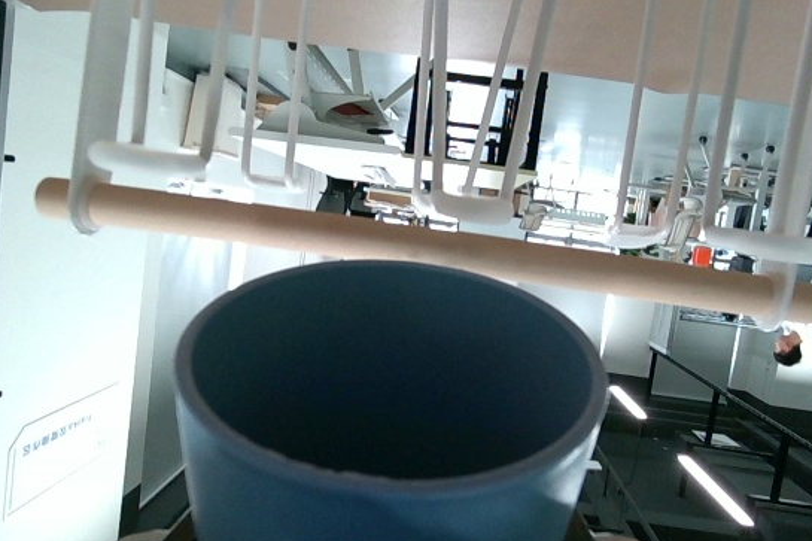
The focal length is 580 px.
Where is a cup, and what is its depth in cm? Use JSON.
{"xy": [388, 421], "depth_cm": 13.9}
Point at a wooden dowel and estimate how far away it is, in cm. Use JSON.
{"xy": [341, 237], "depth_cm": 18.0}
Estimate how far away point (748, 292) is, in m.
0.174
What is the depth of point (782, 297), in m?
0.172
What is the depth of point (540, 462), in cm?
7.7
